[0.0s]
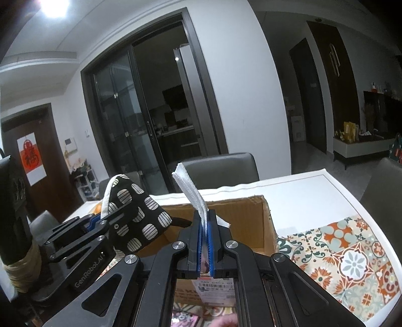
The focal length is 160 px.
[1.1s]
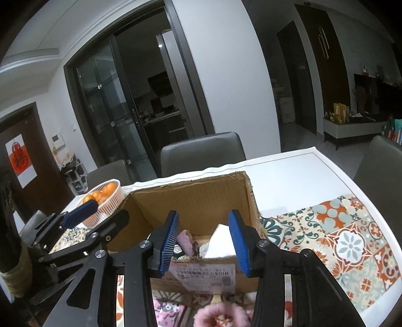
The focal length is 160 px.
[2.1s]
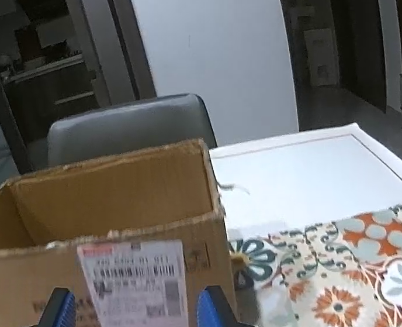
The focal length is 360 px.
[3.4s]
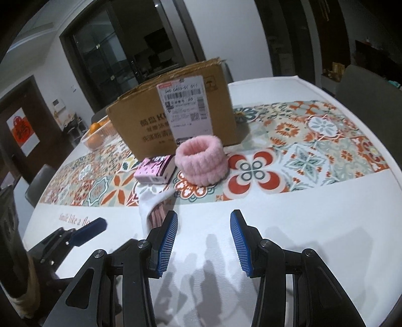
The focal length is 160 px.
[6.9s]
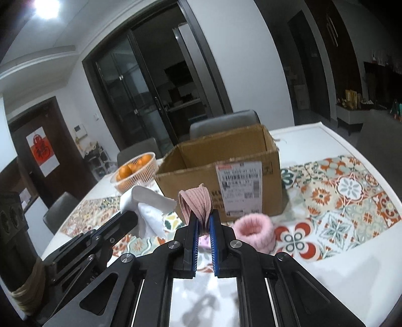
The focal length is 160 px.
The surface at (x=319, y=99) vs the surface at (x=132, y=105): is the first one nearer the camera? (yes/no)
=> no
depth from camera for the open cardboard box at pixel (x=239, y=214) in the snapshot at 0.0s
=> 0.9 feet
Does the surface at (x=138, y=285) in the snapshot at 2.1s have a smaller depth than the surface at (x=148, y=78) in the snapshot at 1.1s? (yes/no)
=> yes
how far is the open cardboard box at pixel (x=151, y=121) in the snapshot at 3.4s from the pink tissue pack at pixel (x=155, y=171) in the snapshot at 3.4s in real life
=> 0.3 feet
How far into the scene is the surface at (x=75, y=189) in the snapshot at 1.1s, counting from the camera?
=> 5.5 feet
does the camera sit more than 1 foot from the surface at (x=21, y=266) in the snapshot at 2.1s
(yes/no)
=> no
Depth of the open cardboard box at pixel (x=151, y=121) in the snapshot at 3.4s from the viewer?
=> 0.8 feet
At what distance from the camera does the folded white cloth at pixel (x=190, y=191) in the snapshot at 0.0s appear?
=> 0.4 feet
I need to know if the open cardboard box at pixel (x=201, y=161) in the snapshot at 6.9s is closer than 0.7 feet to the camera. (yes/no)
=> no
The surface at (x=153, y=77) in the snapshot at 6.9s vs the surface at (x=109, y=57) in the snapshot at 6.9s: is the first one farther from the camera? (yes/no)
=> yes
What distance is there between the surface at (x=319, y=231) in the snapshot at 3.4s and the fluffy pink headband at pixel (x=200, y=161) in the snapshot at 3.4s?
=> 0.6 feet
